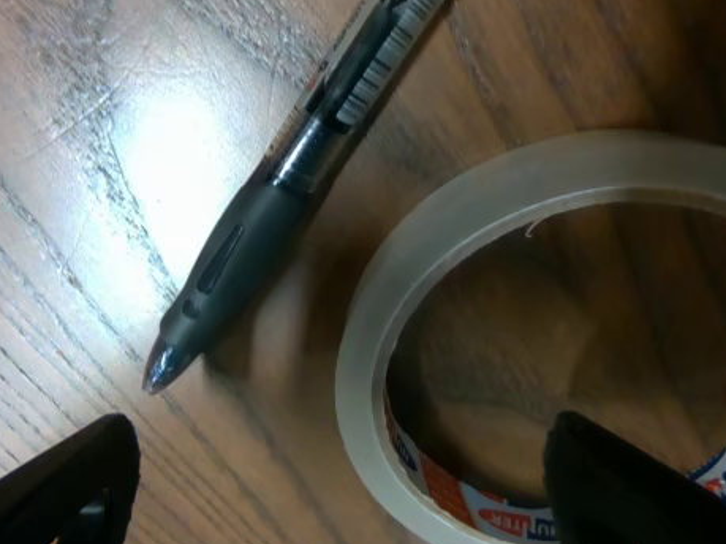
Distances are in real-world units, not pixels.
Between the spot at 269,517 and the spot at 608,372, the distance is 8.8 centimeters.
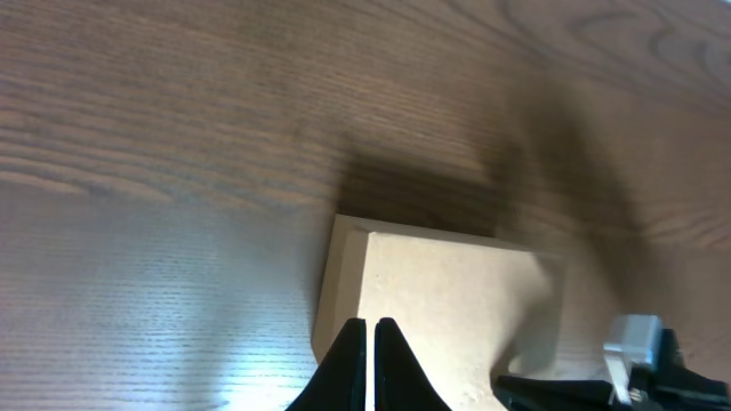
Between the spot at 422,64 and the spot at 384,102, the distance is 5.6 centimeters.
